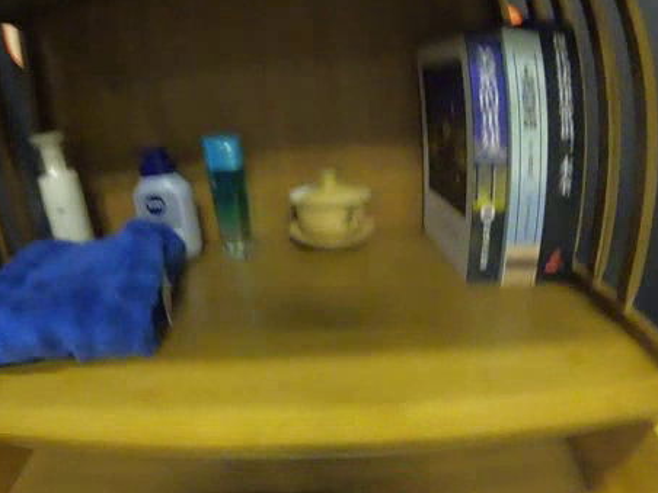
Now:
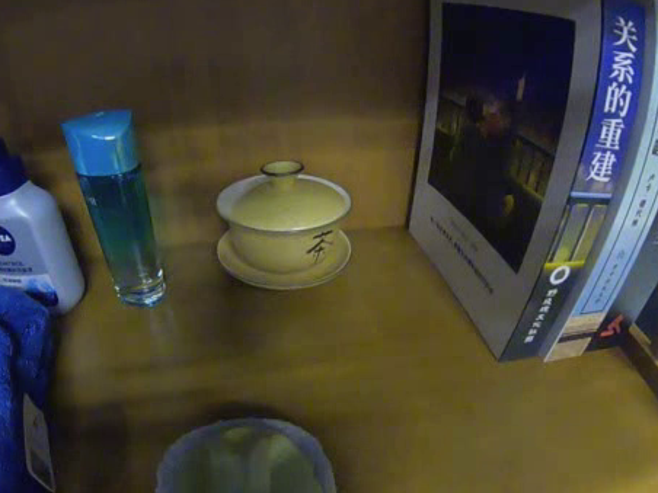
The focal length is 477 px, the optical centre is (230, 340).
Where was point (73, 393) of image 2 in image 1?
[188, 292]
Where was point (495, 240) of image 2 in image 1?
[455, 204]
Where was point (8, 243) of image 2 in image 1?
[160, 207]
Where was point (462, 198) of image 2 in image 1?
[440, 188]
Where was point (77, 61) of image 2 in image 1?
[209, 108]
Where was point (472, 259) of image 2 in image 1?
[447, 223]
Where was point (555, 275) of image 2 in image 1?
[484, 213]
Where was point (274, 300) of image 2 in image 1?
[324, 257]
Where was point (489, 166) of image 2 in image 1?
[448, 161]
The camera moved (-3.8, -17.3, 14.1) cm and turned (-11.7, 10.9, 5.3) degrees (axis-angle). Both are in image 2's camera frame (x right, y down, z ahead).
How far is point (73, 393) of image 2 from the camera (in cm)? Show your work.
Match in image 1: (188, 292)
Lens distortion: too large to triangulate
Depth ≈ 28.0 cm
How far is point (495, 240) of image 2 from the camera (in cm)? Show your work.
Match in image 1: (455, 204)
Lens distortion: too large to triangulate
Depth ≈ 24.3 cm
